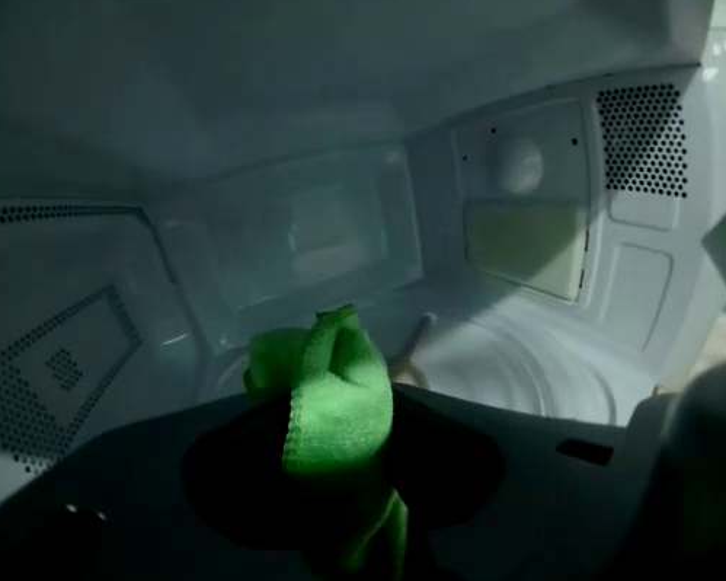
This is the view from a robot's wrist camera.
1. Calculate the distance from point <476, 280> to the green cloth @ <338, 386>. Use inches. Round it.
Around 7 inches
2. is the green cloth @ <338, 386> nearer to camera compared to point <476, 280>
Yes
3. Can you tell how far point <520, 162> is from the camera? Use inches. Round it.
Around 5 inches
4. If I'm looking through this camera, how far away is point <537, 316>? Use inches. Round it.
Around 6 inches
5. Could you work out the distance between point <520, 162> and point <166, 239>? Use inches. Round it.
Around 12 inches
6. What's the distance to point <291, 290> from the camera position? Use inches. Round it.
Around 9 inches
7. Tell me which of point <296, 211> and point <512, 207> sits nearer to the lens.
Point <512, 207>
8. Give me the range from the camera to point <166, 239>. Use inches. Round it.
Around 6 inches
